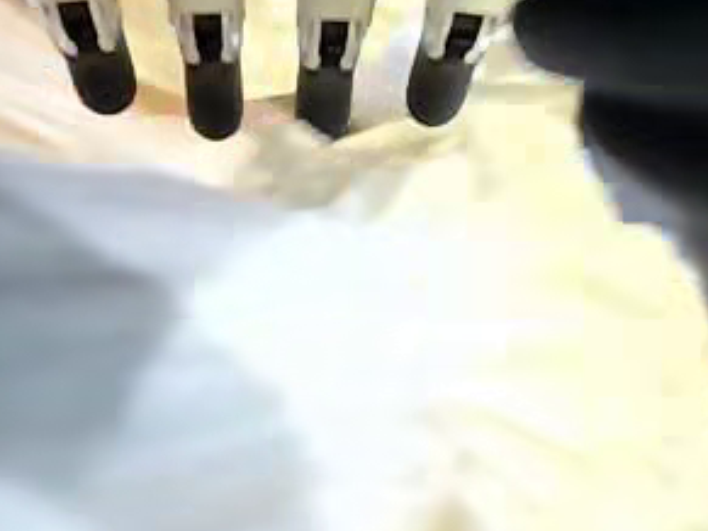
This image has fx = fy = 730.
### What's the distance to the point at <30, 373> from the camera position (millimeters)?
142 mm

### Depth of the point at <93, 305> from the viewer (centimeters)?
15.3 cm

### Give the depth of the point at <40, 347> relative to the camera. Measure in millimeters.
144 mm

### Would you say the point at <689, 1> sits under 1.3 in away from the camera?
no

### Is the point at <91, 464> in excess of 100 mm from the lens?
yes

